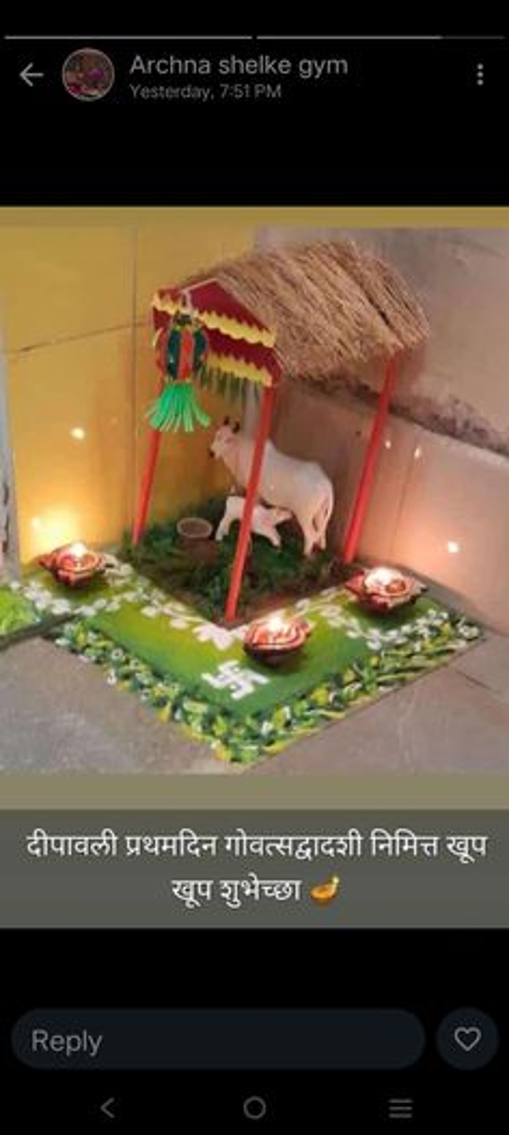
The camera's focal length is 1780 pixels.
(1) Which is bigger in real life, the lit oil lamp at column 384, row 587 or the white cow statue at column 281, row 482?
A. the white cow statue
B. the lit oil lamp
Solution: A
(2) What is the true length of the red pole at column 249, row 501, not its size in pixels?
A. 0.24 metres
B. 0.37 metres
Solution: A
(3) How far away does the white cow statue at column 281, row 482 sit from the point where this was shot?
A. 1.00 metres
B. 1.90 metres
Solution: B
